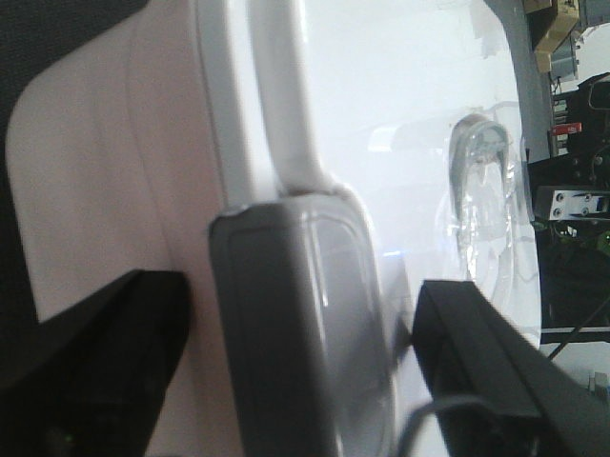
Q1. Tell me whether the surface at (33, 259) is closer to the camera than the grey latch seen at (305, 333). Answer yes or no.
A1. no

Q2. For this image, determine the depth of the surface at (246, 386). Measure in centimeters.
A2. 8.3 cm

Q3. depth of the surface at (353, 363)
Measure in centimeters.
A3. 8.9 cm

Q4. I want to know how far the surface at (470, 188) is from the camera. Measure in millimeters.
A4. 189 mm

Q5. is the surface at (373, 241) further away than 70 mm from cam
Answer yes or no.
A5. yes

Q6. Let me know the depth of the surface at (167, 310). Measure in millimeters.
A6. 91 mm

